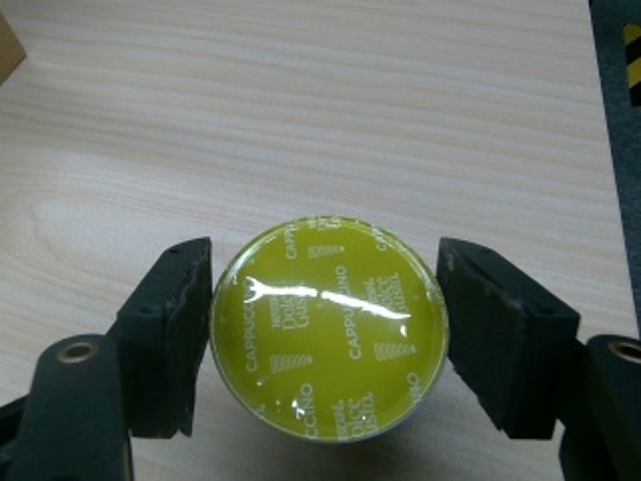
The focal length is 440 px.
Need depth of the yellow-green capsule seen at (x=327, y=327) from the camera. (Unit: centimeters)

8.1

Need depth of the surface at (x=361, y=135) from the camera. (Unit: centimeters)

18.4

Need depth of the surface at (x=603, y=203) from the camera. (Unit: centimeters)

17.1

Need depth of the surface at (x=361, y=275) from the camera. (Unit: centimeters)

8.6

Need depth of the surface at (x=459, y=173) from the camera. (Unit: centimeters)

17.5

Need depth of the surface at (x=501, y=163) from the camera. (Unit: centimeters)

17.9

